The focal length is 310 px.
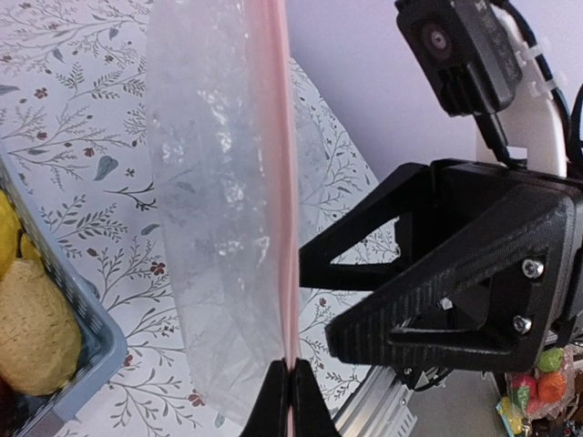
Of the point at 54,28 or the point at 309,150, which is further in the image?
the point at 309,150

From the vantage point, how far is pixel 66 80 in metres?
0.27

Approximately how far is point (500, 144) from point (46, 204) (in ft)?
1.06

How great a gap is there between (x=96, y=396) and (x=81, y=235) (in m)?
0.14

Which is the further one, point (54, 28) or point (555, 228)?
point (54, 28)

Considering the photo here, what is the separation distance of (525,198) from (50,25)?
0.51 metres

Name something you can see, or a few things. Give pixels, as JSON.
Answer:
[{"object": "pink zipper", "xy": [285, 182]}]

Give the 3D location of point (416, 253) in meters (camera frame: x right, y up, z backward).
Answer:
(0.063, -0.019, -0.143)

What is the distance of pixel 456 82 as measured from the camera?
100 mm

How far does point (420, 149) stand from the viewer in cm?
56.9

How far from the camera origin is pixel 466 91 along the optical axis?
98mm

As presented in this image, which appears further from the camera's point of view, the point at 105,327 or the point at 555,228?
the point at 105,327

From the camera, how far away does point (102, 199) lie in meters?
0.26

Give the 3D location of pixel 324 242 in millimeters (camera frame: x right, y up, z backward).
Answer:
(15, -12, -130)

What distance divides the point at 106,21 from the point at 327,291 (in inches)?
19.51

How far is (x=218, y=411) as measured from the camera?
0.769ft

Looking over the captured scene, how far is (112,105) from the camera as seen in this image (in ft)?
0.99

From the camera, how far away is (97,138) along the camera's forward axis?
0.28 m
